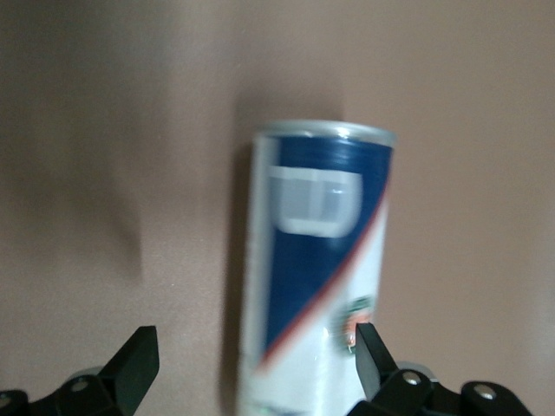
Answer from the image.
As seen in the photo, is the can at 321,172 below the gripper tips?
no
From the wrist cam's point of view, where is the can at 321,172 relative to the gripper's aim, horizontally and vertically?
right by 31 mm and up by 77 mm
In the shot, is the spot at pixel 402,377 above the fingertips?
no
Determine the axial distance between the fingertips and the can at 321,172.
8 mm
